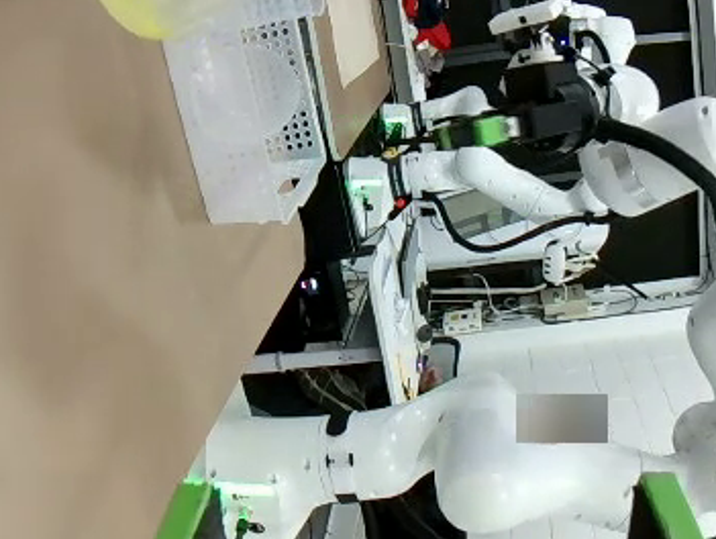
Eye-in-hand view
Depth estimate for the spot at pixel [135, 388], please. Tell me briefly. -> About 0.51 m from the camera.
3.6 m — is the spot at pixel [578, 313] closer than that to the camera? Answer yes or no. -> no
How far is it from the spot at pixel [66, 29] over to the spot at pixel [643, 19]? Answer in a sentence. -> My estimate is 4.22 m.
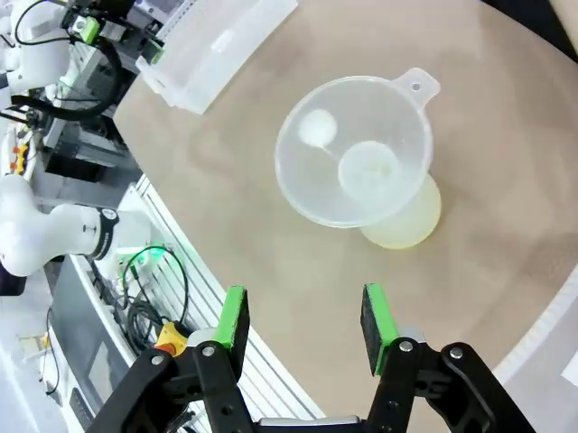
Depth estimate for the spot at pixel [209, 169], please. Tell me briefly. -> About 0.53 m from the camera.
0.2 m — is the spot at pixel [393, 346] closer than that to the camera? Answer yes or no. -> yes
How far is it from the spot at pixel [370, 399] over to the spot at pixel [467, 128]? Answer in a sentence. -> My estimate is 0.36 m.
